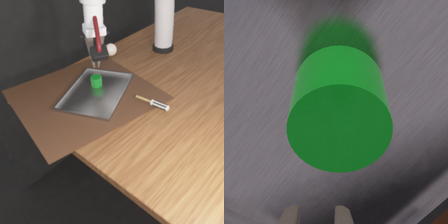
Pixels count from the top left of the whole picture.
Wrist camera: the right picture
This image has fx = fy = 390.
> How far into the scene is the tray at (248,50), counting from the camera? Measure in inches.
~6.4 in.
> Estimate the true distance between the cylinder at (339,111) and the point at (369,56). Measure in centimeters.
~3.7 cm.
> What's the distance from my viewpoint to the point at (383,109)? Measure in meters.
~0.136 m.
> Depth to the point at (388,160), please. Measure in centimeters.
~19.1 cm.
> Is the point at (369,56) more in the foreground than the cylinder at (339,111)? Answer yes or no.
No.
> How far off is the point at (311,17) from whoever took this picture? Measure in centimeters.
~15.4 cm.
